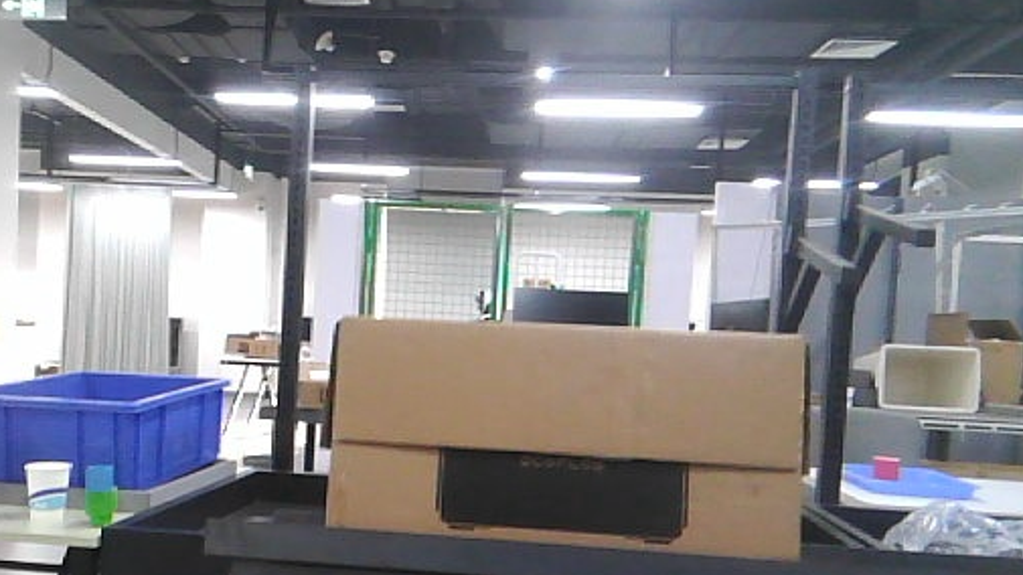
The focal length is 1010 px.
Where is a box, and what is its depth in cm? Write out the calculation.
Position in the image: (533, 432)
Edges: (333, 424), (801, 448)
Apparent span = √((801 − 333)² + (448 − 424)²) = 469 px
Actual span ≈ 44.9 cm
Depth = focal length × actual span / apparent span = 1010 × 44.9 / 469 = 96.7 cm
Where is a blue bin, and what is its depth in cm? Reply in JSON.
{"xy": [150, 426], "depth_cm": 167.8}
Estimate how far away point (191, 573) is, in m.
1.462
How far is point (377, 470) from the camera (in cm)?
102.2
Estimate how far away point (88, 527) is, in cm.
152.4
